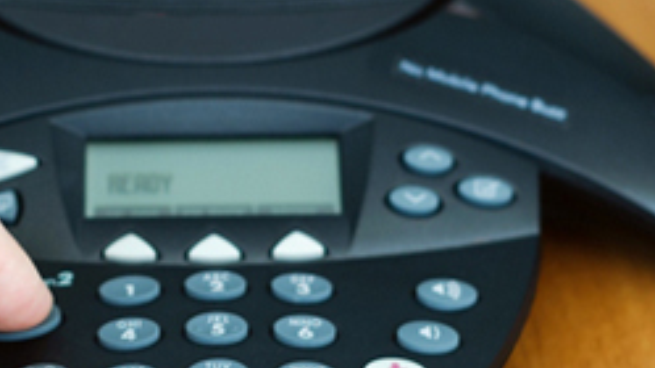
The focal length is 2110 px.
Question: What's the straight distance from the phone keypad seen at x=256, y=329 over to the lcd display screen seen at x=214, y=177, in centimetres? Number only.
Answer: 6.0

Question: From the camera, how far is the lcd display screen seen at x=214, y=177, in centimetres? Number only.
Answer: 57.9

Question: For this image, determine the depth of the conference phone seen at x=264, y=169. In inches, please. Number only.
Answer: 22.9

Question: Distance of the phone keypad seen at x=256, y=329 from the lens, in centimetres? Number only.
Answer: 53.6

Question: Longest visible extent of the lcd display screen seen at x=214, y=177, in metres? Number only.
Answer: 0.069

